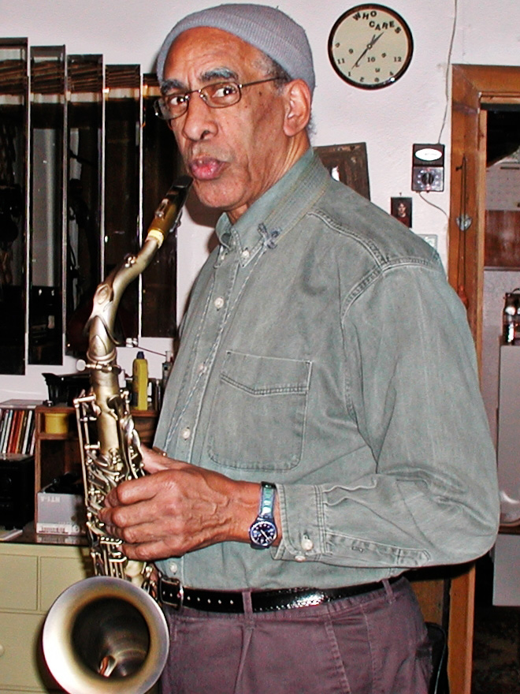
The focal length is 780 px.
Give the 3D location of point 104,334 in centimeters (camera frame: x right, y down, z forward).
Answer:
(-29, -2, 146)

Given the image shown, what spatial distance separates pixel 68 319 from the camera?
9.82 ft

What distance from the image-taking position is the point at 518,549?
15.2 feet

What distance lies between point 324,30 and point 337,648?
7.67ft

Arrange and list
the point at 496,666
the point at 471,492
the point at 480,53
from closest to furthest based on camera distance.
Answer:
the point at 471,492, the point at 480,53, the point at 496,666

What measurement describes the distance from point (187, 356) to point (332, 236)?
0.35 m

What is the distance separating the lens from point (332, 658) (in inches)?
46.0

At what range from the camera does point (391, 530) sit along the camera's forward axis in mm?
1071

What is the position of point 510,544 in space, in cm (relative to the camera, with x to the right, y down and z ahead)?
(150, 118, 465)

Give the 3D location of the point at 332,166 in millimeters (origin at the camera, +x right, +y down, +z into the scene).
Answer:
(266, -665, 2869)

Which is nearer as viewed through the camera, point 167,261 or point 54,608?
point 54,608

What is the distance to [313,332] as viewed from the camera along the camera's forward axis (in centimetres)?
116

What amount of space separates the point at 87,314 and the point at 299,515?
1.93 m

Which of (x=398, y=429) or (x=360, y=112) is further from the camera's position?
(x=360, y=112)

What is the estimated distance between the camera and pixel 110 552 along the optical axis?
145 centimetres

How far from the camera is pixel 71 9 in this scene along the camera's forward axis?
2.94 meters

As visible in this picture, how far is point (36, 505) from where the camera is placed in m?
2.79

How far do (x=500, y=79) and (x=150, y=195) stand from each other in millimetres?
1349

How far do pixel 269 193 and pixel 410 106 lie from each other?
67.5 inches

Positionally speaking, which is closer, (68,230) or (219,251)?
(219,251)

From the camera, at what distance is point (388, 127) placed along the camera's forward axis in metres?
2.87

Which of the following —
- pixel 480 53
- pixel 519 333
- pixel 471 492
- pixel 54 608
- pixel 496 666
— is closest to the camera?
pixel 471 492

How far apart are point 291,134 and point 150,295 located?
1670 mm
